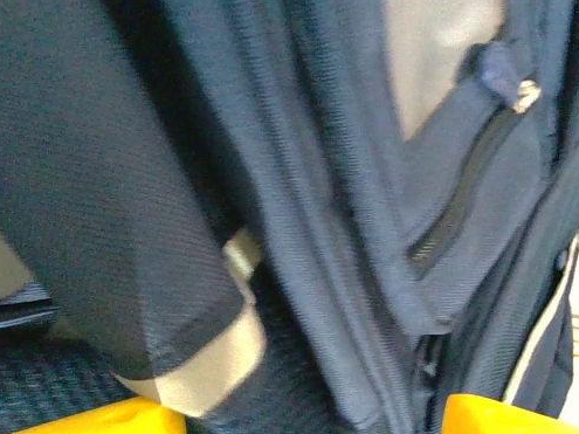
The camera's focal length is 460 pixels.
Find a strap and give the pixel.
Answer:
column 212, row 364
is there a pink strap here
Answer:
no
